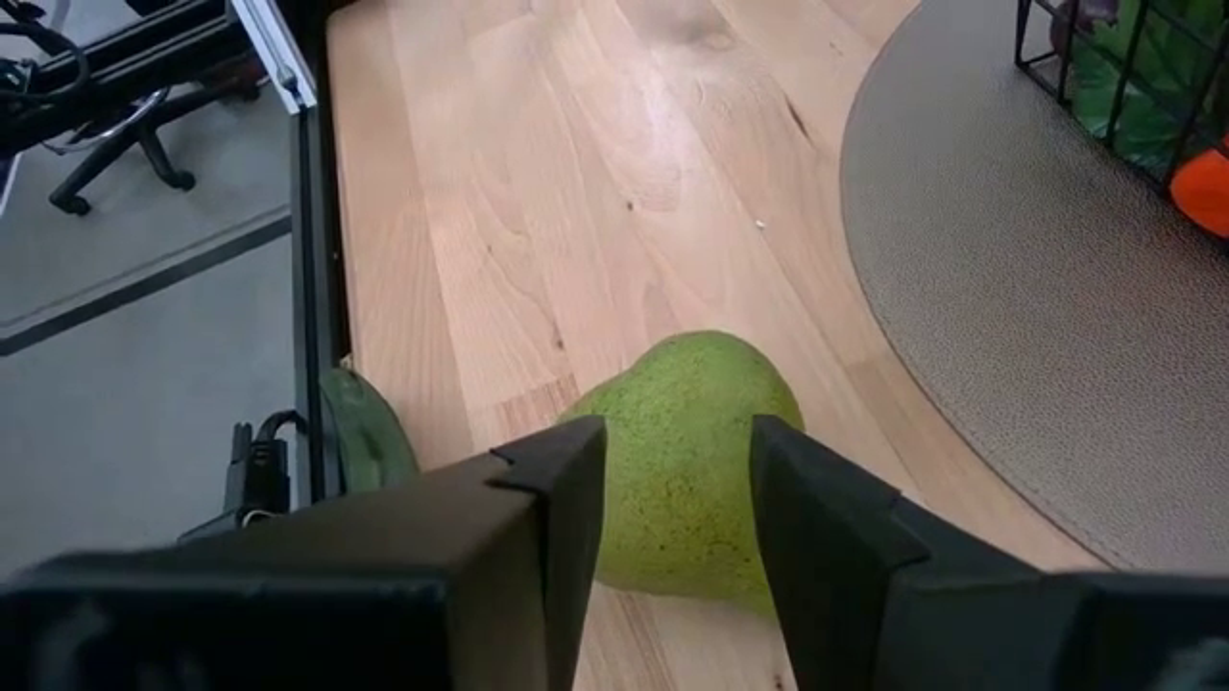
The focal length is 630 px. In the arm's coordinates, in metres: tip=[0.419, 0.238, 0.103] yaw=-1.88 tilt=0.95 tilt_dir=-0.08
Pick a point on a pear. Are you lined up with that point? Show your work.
Pear: pixel (684, 473)
Where the gripper would land if lowered vertically: (712, 527)
Offset right in the picture: about -0.004 m
Offset up in the picture: about 0.011 m
Picture right, in the arm's axes = (cos(yaw), sin(yaw)) = (cos(-1.88), sin(-1.88)) = (-0.304, -0.953)
Picture up, in the arm's axes = (-sin(yaw), cos(yaw)) = (0.953, -0.304)
Move = offset right * picture right + offset up * picture up = -0.004 * (-0.304, -0.953) + 0.011 * (0.953, -0.304) = (0.012, 0.000) m
New position = tip + move = (0.419, 0.238) + (0.012, 0.000) = (0.431, 0.238) m
Length of the move = sqrt(0.012^2 + 0.000^2) = 0.012 m
Lined up (within 0.02 m)? 0.012 < 0.02, so yes
